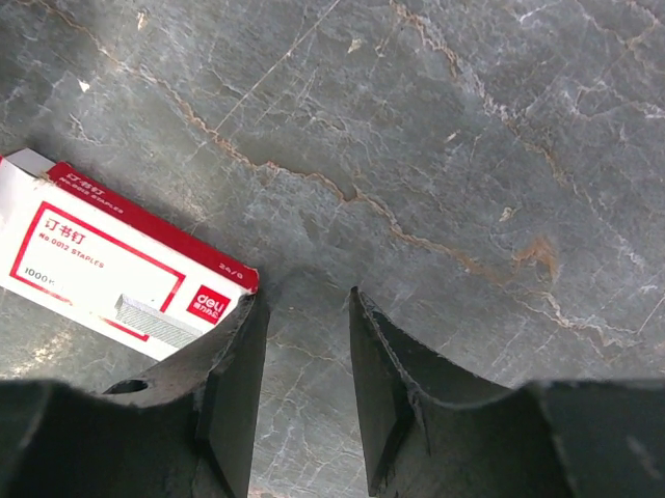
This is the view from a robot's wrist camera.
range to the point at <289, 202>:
14 centimetres
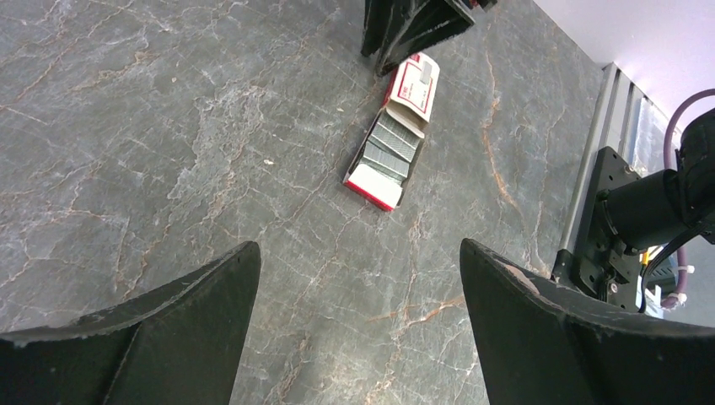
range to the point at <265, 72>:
25 centimetres
